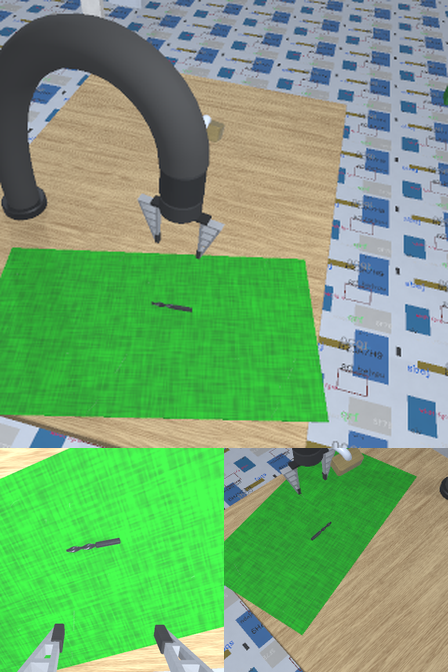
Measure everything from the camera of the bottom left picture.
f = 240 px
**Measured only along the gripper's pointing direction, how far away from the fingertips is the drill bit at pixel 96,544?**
6.9 inches

